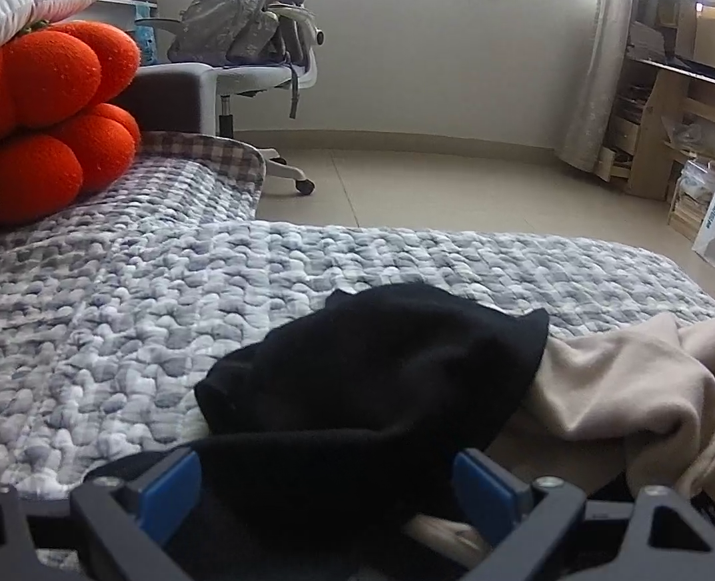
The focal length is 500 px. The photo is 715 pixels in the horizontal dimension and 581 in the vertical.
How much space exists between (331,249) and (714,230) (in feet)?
5.97

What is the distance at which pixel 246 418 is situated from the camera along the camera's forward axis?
213 millimetres

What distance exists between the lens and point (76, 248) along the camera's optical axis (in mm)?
417

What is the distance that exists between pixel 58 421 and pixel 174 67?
0.69 metres

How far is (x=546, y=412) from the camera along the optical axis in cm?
21.9

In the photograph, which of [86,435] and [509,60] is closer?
[86,435]

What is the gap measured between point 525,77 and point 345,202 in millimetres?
1302

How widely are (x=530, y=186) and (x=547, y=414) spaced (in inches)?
80.41

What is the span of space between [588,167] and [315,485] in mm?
2486

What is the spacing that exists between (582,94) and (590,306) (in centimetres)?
224.5

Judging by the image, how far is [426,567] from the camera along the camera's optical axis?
17.3 cm

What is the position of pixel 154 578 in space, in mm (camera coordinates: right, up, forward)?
(-29, -41, 58)

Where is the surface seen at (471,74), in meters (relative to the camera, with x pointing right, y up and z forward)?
(0.557, 1.049, 2.218)

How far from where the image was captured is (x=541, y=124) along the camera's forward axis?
2.37 m

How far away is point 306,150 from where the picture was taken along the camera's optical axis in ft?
7.21

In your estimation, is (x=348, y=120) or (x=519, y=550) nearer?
(x=519, y=550)

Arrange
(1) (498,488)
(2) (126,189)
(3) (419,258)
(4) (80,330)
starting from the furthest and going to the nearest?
(2) (126,189)
(3) (419,258)
(4) (80,330)
(1) (498,488)

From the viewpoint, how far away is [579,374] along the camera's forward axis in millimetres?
236

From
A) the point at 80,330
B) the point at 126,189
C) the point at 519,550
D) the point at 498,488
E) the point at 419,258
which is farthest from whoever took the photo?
the point at 126,189

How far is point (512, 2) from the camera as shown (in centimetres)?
205.7

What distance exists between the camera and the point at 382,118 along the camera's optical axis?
228.2cm

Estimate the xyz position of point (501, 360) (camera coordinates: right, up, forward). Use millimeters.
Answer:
(67, -32, 225)

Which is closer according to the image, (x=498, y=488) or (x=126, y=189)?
(x=498, y=488)
